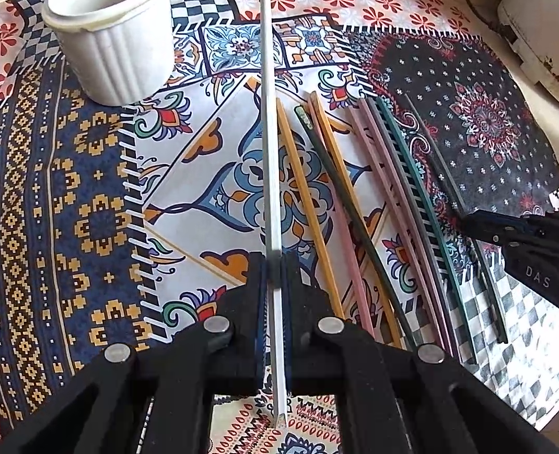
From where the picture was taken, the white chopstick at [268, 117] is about 138 millimeters away.
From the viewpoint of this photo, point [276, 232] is 129 millimeters away.
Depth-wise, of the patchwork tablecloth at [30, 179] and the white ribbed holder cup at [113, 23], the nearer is the white ribbed holder cup.
